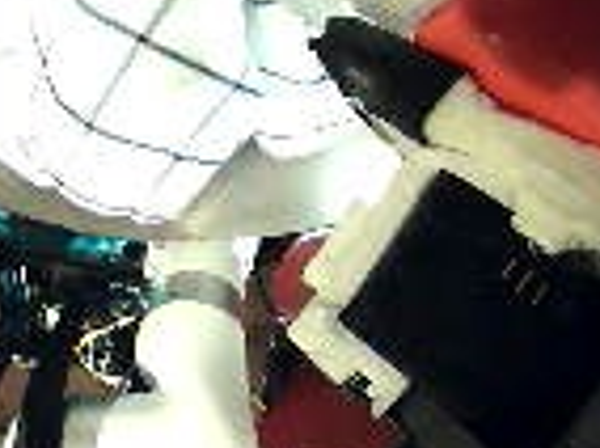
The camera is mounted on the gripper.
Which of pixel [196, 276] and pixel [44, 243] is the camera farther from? pixel [44, 243]
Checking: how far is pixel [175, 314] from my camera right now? about 23.6 cm
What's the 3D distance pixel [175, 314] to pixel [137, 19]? about 20.4 cm
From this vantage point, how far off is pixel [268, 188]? about 31.6 cm
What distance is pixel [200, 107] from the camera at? about 17.3 cm
